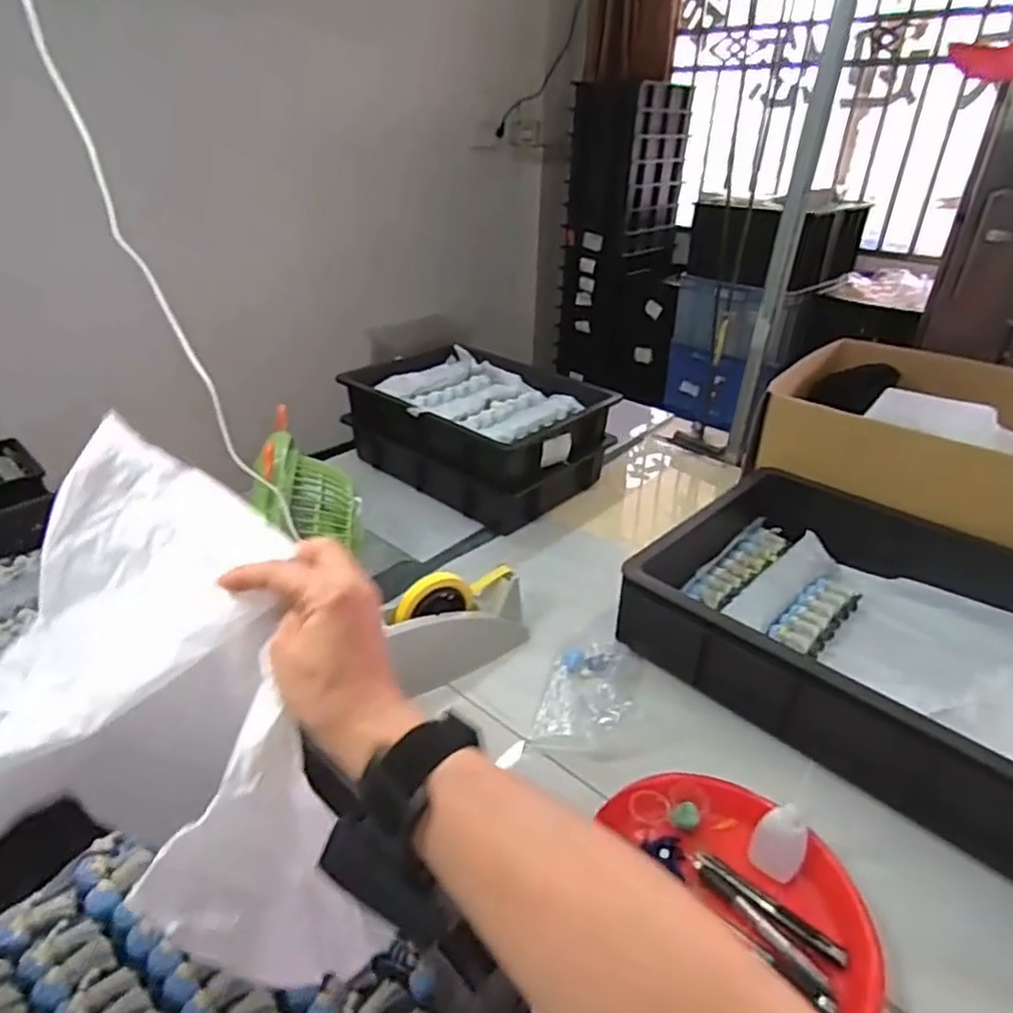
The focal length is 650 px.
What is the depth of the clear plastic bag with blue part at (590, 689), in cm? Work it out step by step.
Edge pixels: (583, 642), (583, 752)
Real size ≈ 13.2 cm
Size in the image = 752 - 642 = 110 px
Depth = focal length * real size / size in the image = 650 * 13.2 / 110 = 78.0 cm
